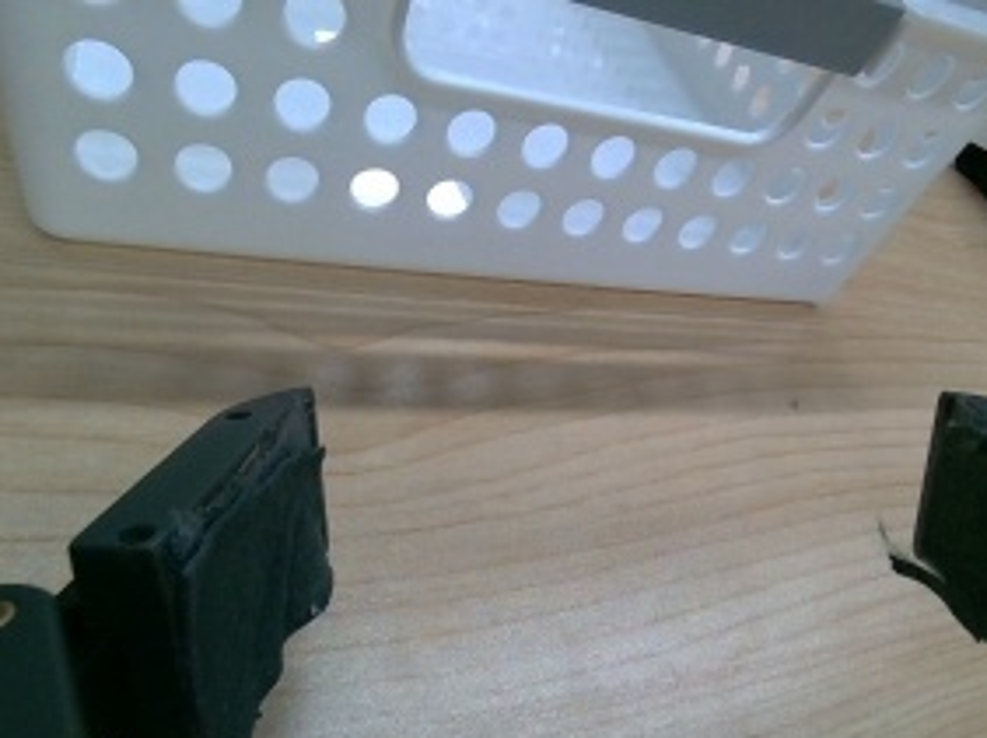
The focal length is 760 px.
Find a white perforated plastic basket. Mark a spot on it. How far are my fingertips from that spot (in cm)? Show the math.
Where the fingertips would meet: at (615, 463), depth ≈ 11.2 cm
White perforated plastic basket: at (505, 159), depth ≈ 15.0 cm
Forward = object depth - fingertip depth = 15.0 - 11.2 = 3.8 cm
Right of the fingertips ≈ -1.8 cm
Down from the fingertips ≈ -5.8 cm
Distance = sqrt(forward^2 + right^2 + down^2) = sqrt(3.8^2 + (-1.8)^2 + (-5.8)^2) = 7.2 cm
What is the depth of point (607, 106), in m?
0.147
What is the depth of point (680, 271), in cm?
18.6
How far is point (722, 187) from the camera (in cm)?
16.6
